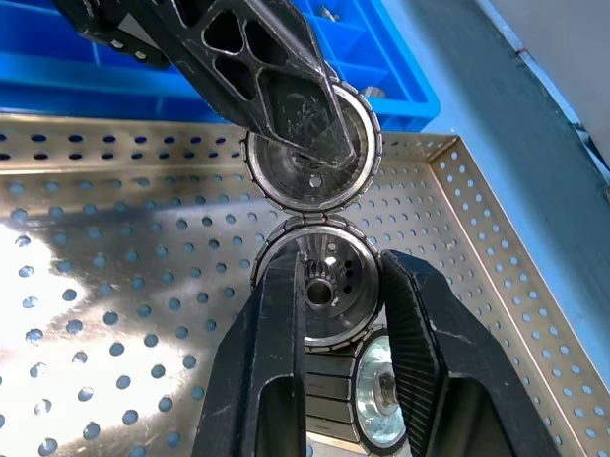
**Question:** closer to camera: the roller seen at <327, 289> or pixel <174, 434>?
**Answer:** roller seen at <327, 289>

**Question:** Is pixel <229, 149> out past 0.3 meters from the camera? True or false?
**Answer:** False.

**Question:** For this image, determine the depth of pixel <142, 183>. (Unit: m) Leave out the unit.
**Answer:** 0.211

